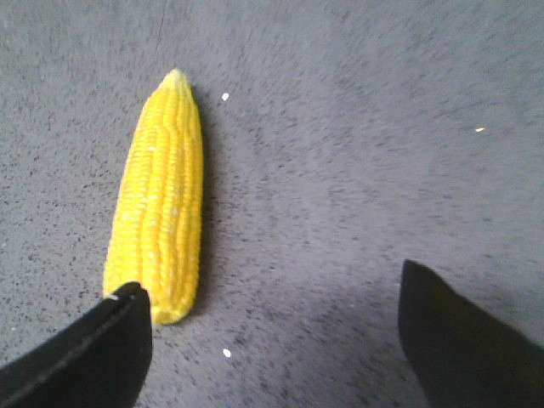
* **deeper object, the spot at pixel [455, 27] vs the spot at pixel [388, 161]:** The spot at pixel [455, 27].
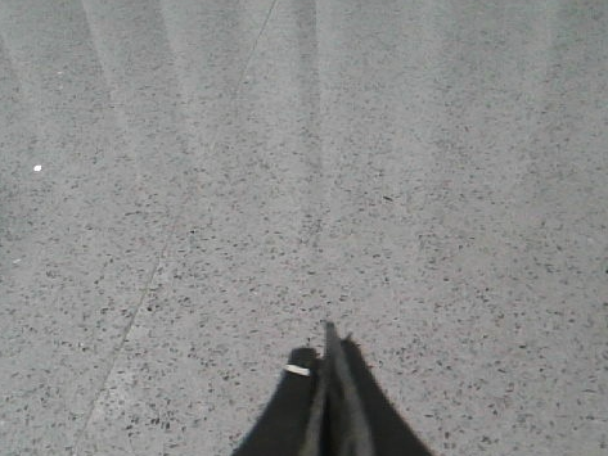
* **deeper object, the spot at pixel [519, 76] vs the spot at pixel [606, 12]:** The spot at pixel [606, 12].
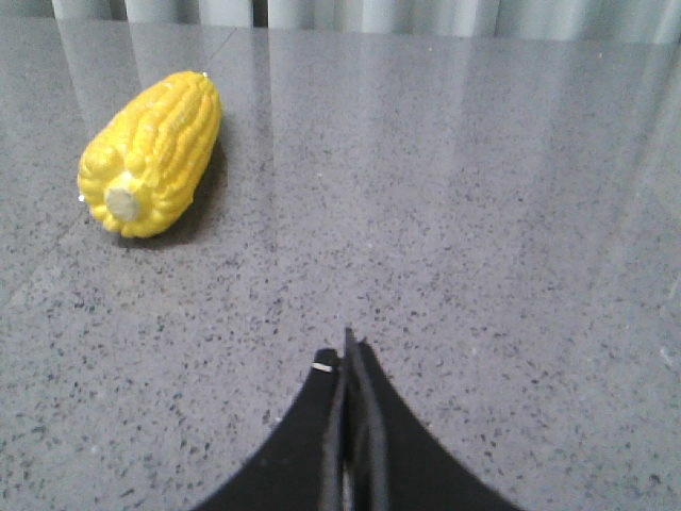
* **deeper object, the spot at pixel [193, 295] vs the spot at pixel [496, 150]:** The spot at pixel [496, 150].
